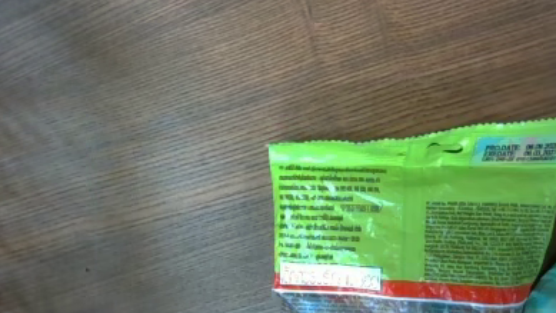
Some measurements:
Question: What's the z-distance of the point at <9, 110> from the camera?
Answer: 26.9 centimeters

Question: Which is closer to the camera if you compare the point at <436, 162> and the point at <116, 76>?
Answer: the point at <436, 162>

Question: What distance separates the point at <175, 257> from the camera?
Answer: 26.3 centimeters

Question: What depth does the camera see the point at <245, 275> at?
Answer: 25.9 centimeters

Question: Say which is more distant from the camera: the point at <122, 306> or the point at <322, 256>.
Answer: the point at <122, 306>

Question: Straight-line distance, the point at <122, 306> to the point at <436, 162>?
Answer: 19.4 centimeters

